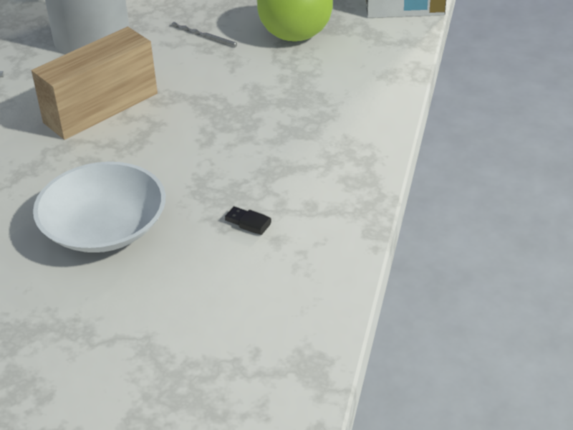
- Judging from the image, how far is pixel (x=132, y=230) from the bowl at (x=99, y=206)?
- 3.6 centimetres
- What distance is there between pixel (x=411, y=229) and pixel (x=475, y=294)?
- 16.9 centimetres
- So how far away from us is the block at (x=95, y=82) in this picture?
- 77.9 centimetres
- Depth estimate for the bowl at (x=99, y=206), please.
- 72.1 centimetres
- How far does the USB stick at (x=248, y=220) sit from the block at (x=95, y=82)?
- 17.5 centimetres
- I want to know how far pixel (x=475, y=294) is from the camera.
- 156.2 centimetres
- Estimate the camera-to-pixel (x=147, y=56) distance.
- 80.2 centimetres
